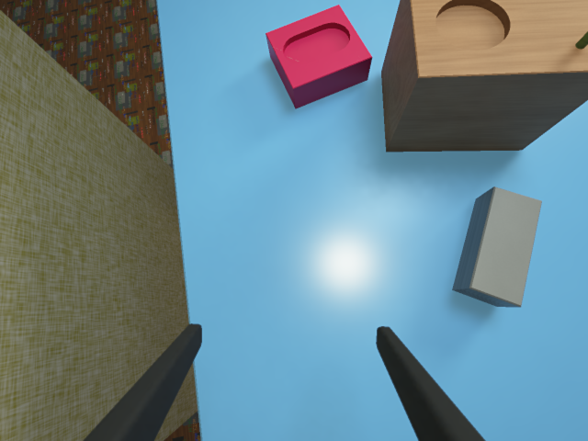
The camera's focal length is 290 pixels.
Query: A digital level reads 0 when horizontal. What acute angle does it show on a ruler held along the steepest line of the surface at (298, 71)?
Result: 0 degrees
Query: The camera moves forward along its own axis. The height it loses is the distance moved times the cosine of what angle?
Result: 17 degrees
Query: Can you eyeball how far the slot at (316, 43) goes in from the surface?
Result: 0.5 centimeters
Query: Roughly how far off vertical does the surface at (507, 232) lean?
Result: 90 degrees
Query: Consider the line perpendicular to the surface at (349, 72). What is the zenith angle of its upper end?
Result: 89 degrees
